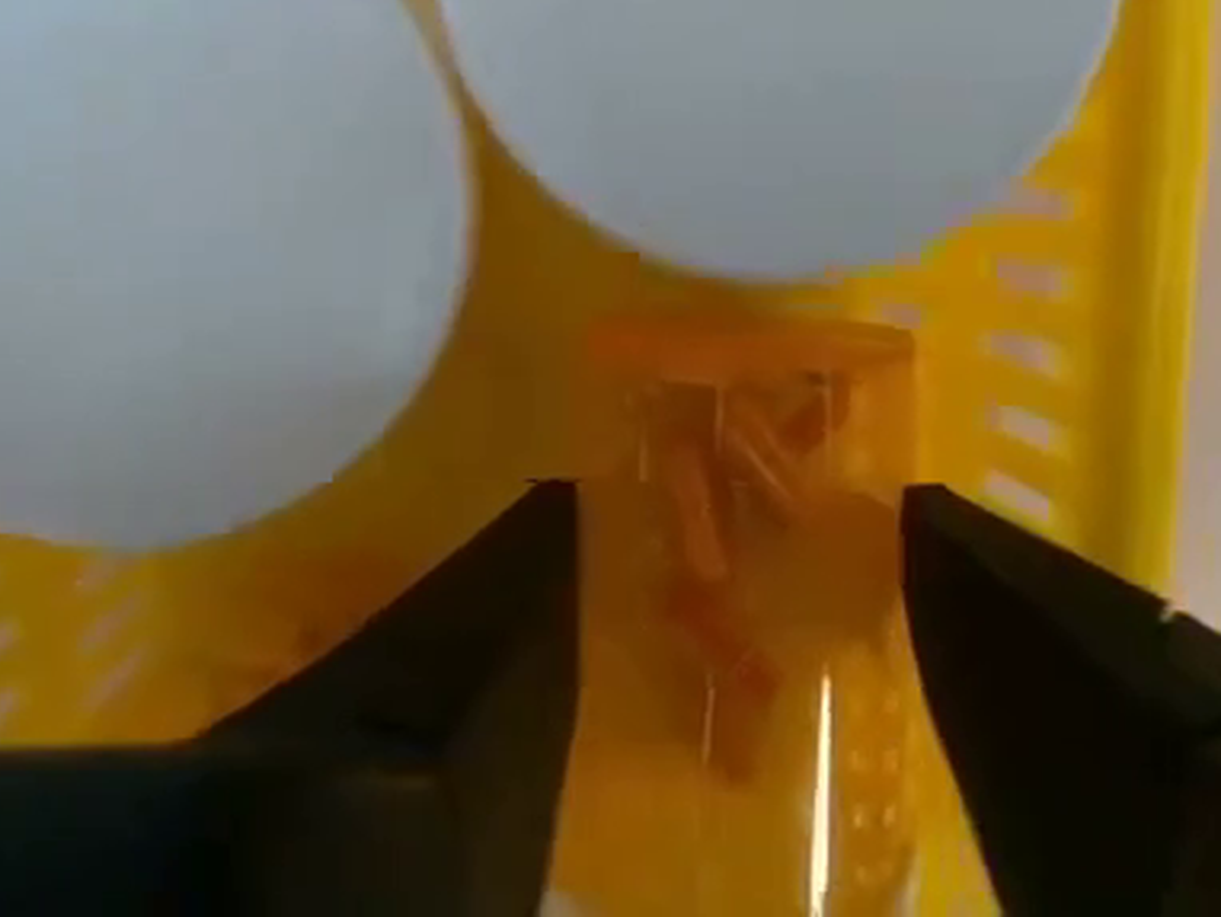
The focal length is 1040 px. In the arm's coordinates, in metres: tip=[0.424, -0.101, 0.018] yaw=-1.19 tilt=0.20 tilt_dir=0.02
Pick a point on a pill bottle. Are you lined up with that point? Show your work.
Pill bottle: at (743, 563)
Where the gripper would land: (757, 522)
Offset right in the image ≈ -0.004 m
Offset up in the image ≈ 0.001 m
Image right, in the arm's axes = (cos(yaw), sin(yaw)) = (cos(-1.19), sin(-1.19)) = (0.372, -0.928)
Image up, in the arm's axes = (-sin(yaw), cos(yaw)) = (0.928, 0.372)
Move = offset right × image right + offset up × image up = -0.004 × (0.372, -0.928) + 0.001 × (0.928, 0.372) = (-0.001, 0.004) m
New position = tip + move = (0.424, -0.101) + (-0.001, 0.004) = (0.423, -0.097) m
Distance to move = √((-0.001)² + 0.004²) = 0.004 m
Lined up (within 0.02 m)? 0.004 < 0.02, so yes
